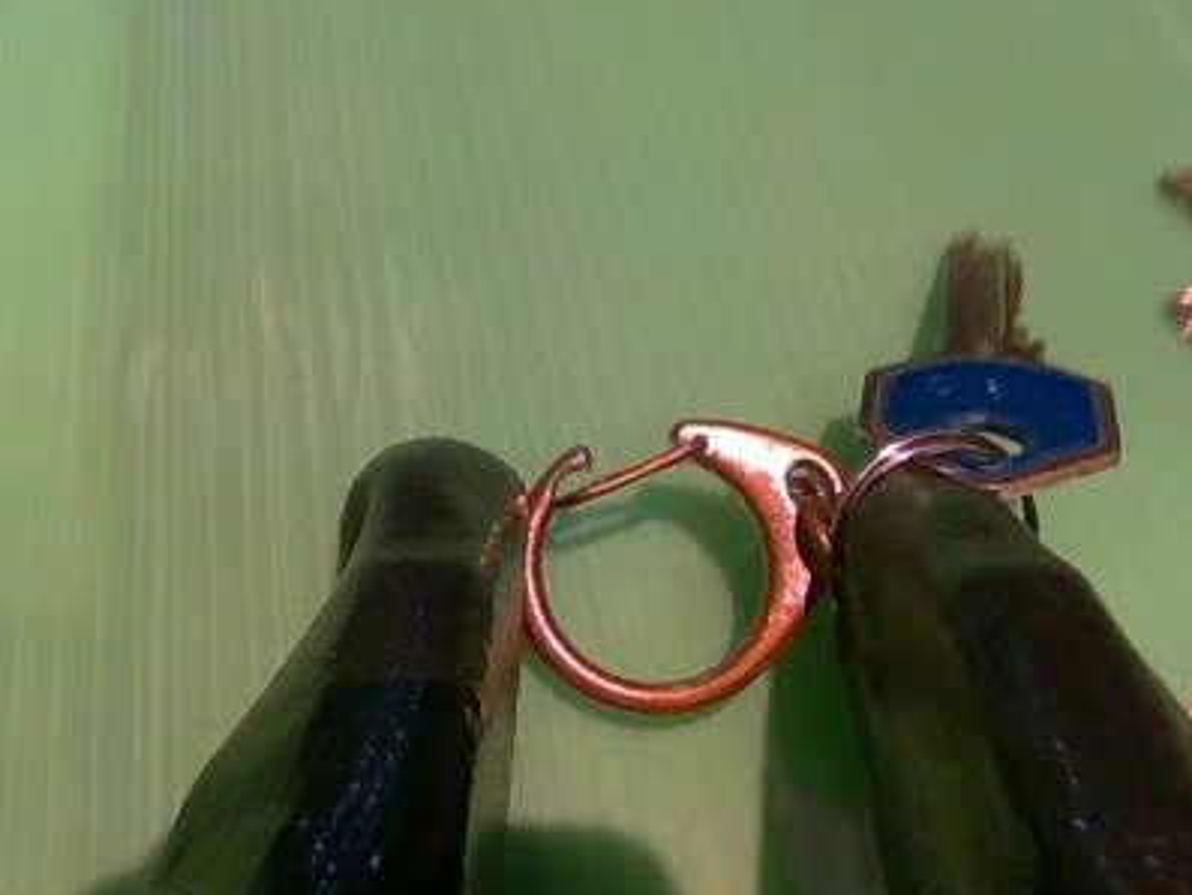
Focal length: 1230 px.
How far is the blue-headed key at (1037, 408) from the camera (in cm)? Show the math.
Real span ≈ 1.9 cm
Edge pixels: (939, 345), (1116, 459)
Span in pixels = √((1116 − 939)² + (459 − 345)²) = 211 px
Depth = focal length × real span ÷ span in pixels = 1230 × 1.9 ÷ 211 = 11.1 cm
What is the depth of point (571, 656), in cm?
10.7
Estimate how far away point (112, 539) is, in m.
0.122
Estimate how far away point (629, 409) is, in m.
0.135
